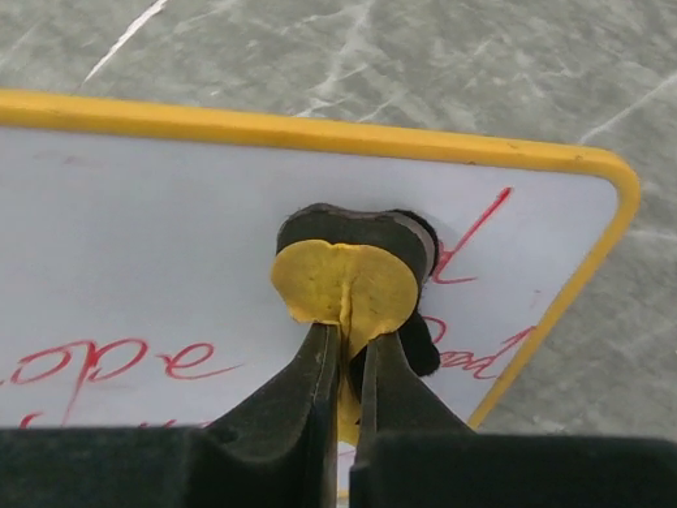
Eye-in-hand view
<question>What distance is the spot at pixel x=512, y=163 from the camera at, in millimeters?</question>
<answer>134mm.</answer>
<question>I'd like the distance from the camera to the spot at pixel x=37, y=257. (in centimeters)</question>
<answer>15.5cm.</answer>
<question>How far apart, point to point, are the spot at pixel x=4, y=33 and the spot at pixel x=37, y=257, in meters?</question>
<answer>0.196m.</answer>
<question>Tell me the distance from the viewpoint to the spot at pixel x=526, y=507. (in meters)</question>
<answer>0.030m.</answer>
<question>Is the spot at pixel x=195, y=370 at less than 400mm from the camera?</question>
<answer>Yes.</answer>
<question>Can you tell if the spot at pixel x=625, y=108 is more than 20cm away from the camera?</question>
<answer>Yes.</answer>
